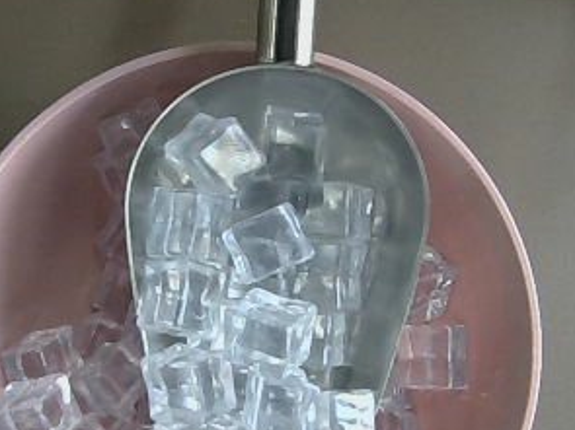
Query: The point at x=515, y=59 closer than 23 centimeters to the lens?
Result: Nope
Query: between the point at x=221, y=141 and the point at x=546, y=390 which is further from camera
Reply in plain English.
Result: The point at x=546, y=390 sits farther back.
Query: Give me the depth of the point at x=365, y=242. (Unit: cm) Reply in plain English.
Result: Roughly 30.4 centimeters from the viewpoint.
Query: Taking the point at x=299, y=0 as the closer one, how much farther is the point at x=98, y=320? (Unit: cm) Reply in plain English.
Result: The point at x=98, y=320 is 7.2 centimeters farther back.
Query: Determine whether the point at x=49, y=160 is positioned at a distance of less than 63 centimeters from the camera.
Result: Yep
